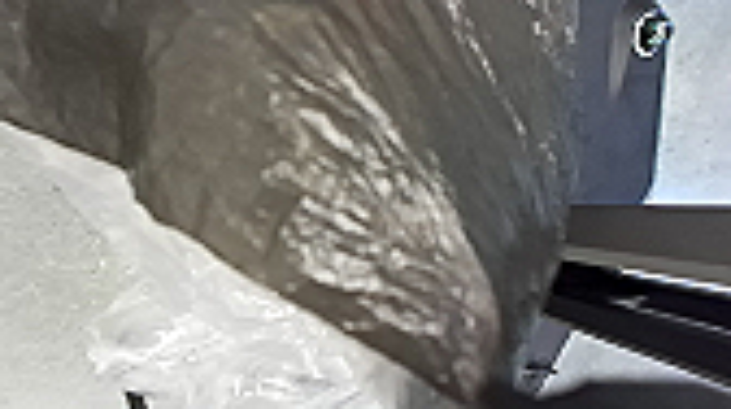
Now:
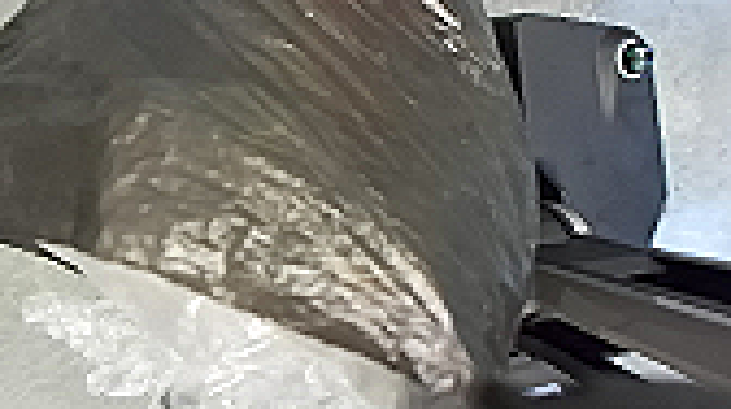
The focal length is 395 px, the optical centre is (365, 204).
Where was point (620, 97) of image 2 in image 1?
[628, 75]
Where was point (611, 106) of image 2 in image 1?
[618, 84]
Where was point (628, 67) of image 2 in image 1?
[644, 44]
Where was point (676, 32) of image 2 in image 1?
[691, 8]
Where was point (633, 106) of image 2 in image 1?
[639, 85]
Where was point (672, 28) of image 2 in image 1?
[689, 3]
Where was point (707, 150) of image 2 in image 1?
[693, 135]
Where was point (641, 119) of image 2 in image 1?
[645, 101]
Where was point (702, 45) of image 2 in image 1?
[714, 26]
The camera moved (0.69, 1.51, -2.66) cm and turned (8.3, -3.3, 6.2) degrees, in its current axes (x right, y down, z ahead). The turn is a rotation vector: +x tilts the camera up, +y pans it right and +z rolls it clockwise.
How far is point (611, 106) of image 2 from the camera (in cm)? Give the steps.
In image 1: (618, 84)
Lens distortion: small
With the camera's turn undone = (618, 84) rotated by (-8.3, 3.3, -6.2) degrees = (629, 113)
Shift in x = 629 - 611 = 18 px
Pixels from centre = 629 - 365 = 264 px
Depth = (focal length * move right - pixels from centre * move ahead) / shift = (395 * 0.69 - 264 * (-2.66)) / 18 = (272.55 - (-702.24)) / 18 = 974.79 / 18 = 54.2 cm
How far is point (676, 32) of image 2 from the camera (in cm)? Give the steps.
In image 1: (691, 8)
Lens distortion: small
With the camera's turn undone = (691, 8) rotated by (-8.3, 3.3, -6.2) degrees = (688, 34)
Shift in x = 688 - 676 = 12 px
Pixels from centre = 688 - 365 = 323 px
Depth = (focal length * move right - pixels from centre * move ahead) / shift = (395 * 0.69 - 323 * (-2.66)) / 12 = (272.55 - (-859.18)) / 12 = 1131.73 / 12 = 94.3 cm
